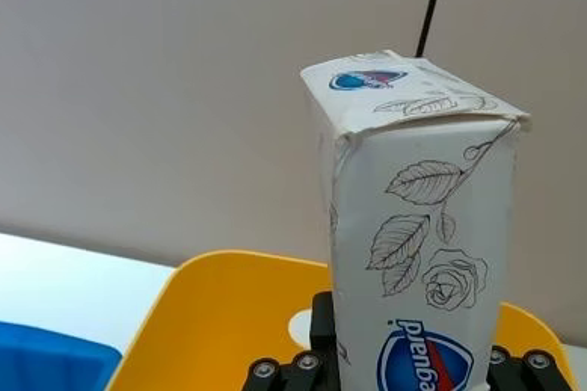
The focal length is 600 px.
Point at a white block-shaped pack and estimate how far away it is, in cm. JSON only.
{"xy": [417, 147], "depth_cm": 10.0}
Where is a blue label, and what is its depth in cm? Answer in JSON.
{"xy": [424, 366], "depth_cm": 12.2}
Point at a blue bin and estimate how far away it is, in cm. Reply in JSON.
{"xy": [32, 382], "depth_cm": 29.8}
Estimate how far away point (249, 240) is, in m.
0.44
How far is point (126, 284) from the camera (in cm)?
41.8
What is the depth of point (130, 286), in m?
0.42
